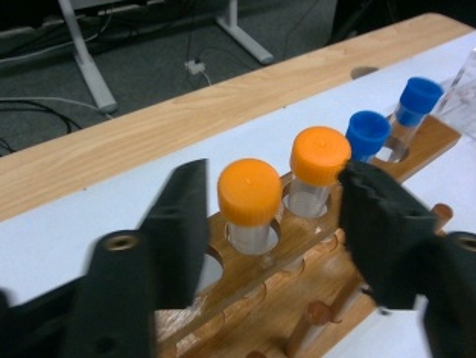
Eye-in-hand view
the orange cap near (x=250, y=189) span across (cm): 2
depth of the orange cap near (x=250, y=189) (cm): 11
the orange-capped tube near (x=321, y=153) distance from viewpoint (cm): 12
